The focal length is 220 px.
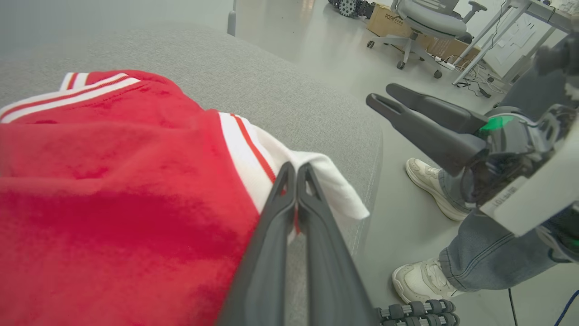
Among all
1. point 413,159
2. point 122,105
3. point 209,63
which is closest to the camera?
point 122,105

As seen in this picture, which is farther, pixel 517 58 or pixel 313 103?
pixel 517 58

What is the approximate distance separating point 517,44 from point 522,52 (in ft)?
0.523

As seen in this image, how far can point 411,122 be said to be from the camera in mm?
147

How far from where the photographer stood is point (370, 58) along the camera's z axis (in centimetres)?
188.0

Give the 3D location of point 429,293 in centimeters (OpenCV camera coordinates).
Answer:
(35.1, 34.2, 53.7)

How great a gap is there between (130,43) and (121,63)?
0.221ft

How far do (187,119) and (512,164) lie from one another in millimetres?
202

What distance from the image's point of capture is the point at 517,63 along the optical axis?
2207 millimetres

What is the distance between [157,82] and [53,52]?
20.8 cm

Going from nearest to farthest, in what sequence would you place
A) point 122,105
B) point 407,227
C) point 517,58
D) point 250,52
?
point 122,105 → point 250,52 → point 407,227 → point 517,58

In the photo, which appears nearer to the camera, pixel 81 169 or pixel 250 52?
pixel 81 169

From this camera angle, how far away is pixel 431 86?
70.62 inches

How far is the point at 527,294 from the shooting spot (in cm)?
70.3

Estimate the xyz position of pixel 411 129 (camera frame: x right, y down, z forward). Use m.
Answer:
(0.082, -0.018, 0.148)

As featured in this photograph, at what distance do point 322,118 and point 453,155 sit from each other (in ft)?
0.709

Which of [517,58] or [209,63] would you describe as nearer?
[209,63]

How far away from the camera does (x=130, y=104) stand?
160 millimetres

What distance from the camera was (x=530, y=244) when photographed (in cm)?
40.1

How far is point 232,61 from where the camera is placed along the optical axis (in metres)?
0.366

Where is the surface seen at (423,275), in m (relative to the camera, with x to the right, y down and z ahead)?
(0.344, 0.308, 0.557)

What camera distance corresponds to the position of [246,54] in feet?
1.349

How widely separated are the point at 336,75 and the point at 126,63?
1.426 metres
